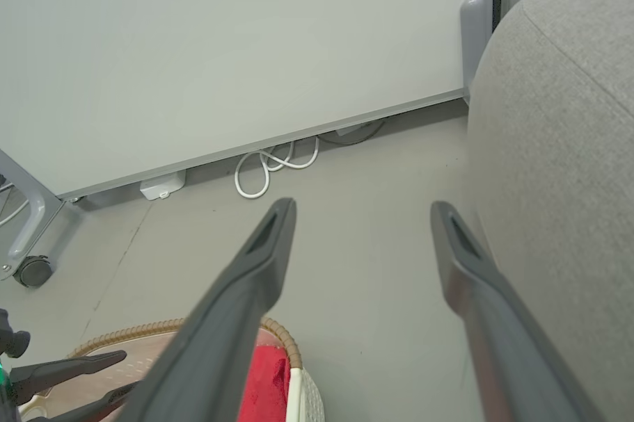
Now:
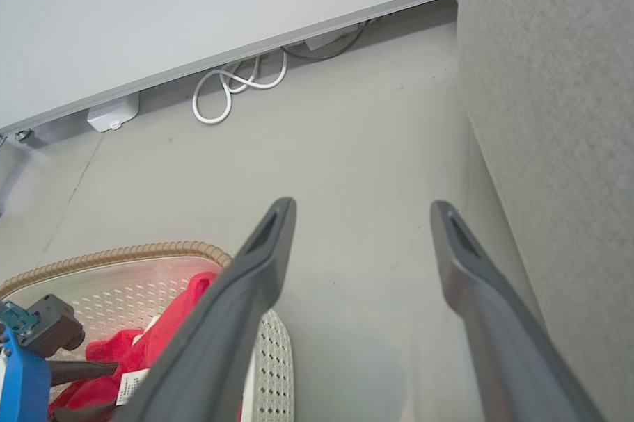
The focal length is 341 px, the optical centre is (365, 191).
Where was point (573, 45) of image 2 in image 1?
[546, 202]
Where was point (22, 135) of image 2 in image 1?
[76, 198]
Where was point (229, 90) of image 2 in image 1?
[267, 168]
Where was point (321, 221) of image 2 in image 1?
[349, 293]
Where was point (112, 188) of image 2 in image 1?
[159, 253]
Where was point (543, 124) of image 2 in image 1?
[531, 245]
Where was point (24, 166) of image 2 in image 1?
[77, 227]
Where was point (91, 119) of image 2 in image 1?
[143, 189]
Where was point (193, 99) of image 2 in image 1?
[234, 174]
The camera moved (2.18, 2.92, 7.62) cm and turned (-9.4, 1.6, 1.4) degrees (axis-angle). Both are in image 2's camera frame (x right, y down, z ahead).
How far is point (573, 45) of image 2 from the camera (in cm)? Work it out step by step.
Same point in image 1: (546, 202)
Lens distortion: small
Corrected for the turn = (546, 202) rotated by (9.4, -1.6, -1.4) degrees = (535, 142)
Shift in y = 142 - 45 = 97 px
Pixels from centre = 142 - 191 = -49 px
Depth = (focal length * move down - pixels from centre * move ahead) / shift = (341 * 2.92 - (-49) * 7.62) / 97 = (995.72 - (-373.38)) / 97 = 1369.1 / 97 = 14.1 cm
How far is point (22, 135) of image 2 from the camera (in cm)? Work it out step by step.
Same point in image 1: (76, 198)
Lens distortion: too large to triangulate
Depth ~ 74.4 cm
